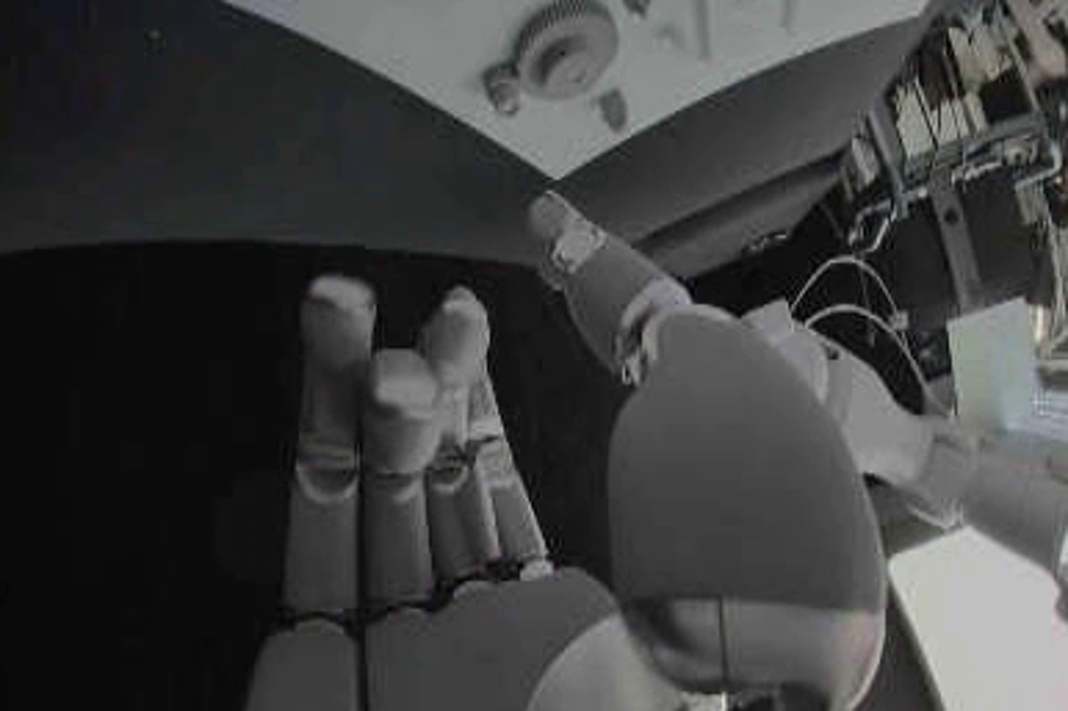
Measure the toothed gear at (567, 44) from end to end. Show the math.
Real size ≈ 4.7 cm
Edge pixels: (567, 1), (567, 98)
Apparent size = 98 − 1 = 97 px
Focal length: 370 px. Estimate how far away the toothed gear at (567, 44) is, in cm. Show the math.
Depth = focal length × real size ÷ apparent size = 370 × 4.7 ÷ 97 = 17.9 cm
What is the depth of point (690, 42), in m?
0.21
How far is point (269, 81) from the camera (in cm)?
12.7
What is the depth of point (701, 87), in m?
0.27
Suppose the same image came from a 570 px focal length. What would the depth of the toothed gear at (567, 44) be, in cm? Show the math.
Depth = focal length × real size ÷ apparent size = 570 × 4.7 ÷ 97 = 27.6 cm
